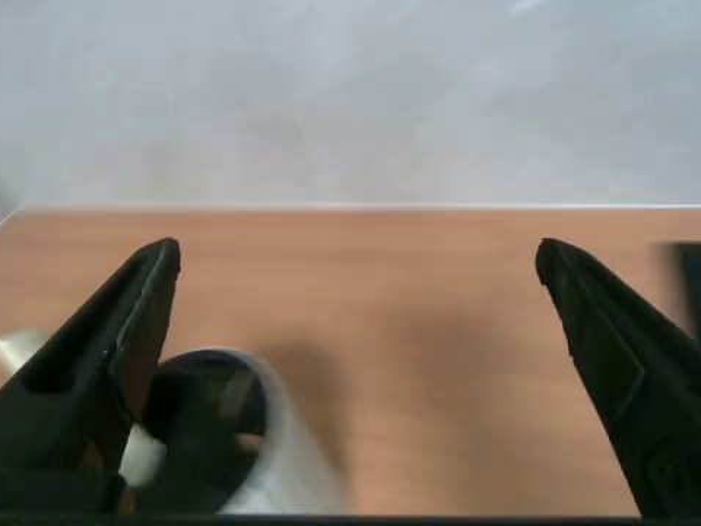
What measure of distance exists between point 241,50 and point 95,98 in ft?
0.995

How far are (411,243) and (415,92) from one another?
0.708 ft

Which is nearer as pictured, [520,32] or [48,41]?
[520,32]

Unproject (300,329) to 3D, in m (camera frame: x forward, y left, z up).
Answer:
(0.647, 0.070, -0.090)

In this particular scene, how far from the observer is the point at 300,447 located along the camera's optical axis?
338 millimetres

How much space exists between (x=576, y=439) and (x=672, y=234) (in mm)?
310

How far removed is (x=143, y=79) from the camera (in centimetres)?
70.4

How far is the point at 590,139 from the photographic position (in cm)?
59.1

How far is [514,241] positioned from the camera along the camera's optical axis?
26.30 inches

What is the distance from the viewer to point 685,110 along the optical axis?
0.541m

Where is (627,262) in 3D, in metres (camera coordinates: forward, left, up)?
(0.603, -0.339, 0.001)

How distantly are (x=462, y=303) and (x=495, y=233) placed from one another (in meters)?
0.130

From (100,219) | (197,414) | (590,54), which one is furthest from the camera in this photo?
(100,219)

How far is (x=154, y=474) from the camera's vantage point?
1.053 ft

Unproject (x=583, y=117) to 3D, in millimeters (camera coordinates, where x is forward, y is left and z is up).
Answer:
(575, -274, 172)

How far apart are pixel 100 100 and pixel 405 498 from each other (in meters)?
0.739

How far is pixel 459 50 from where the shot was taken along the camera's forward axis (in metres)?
0.558

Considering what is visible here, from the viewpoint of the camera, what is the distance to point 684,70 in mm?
515

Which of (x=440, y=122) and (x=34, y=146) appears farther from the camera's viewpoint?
(x=34, y=146)

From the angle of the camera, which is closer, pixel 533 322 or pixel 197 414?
pixel 197 414

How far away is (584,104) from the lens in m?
0.564

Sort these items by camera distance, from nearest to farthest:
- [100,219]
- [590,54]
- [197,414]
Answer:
[197,414] < [590,54] < [100,219]

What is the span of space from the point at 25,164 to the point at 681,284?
1.133 metres
